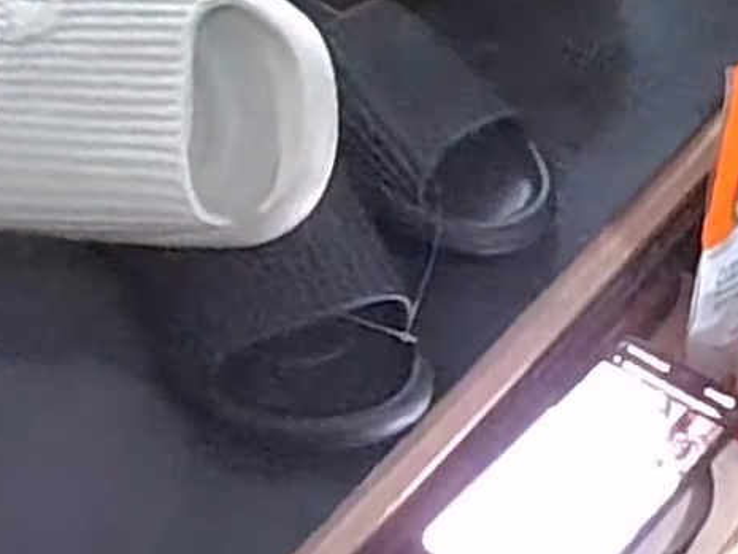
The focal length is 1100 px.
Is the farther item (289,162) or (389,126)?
(389,126)

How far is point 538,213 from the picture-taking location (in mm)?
538

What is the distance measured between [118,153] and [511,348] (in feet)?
0.640

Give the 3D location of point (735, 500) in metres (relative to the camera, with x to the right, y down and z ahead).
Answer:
(0.170, 0.103, 0.486)

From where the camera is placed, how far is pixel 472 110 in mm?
538

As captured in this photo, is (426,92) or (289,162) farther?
(426,92)

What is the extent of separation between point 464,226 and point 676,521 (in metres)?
0.169

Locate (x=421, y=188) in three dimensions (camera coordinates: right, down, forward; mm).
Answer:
(25, -41, 512)

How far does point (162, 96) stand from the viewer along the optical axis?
1.468 ft

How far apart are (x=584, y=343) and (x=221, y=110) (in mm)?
213

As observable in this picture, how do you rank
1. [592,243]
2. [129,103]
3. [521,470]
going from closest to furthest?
[129,103] → [521,470] → [592,243]

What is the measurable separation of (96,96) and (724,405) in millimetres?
307

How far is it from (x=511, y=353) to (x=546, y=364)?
0.088 ft

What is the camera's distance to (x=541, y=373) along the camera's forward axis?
1.735 feet

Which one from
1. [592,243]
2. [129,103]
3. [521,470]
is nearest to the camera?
[129,103]

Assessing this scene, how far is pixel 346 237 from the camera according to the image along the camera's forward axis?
19.64 inches

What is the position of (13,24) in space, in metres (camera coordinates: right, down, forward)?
(-0.137, -0.097, 0.460)

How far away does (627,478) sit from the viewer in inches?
19.05

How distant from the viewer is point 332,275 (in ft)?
1.615

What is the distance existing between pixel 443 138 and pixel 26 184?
0.609ft

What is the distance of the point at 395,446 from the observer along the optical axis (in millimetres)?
471

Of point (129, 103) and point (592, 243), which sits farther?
point (592, 243)

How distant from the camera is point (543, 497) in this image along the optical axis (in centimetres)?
48.5
